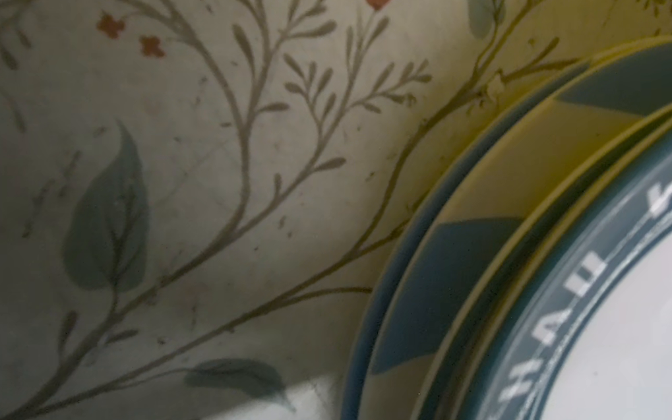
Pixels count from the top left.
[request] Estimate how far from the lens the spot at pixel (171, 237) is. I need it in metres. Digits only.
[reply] 0.106
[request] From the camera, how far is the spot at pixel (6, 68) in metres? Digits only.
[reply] 0.096
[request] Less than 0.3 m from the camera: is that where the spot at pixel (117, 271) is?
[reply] Yes
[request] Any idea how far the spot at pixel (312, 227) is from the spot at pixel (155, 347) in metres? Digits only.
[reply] 0.042
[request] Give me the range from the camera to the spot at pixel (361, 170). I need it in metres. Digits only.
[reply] 0.109
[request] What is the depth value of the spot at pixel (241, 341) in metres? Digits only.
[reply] 0.114
